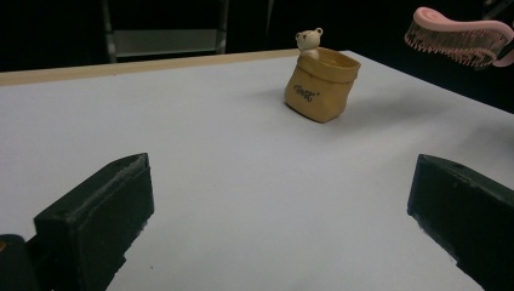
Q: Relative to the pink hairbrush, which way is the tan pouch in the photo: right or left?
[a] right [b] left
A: [b] left
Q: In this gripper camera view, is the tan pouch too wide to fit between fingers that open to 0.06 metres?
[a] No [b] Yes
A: [b] Yes
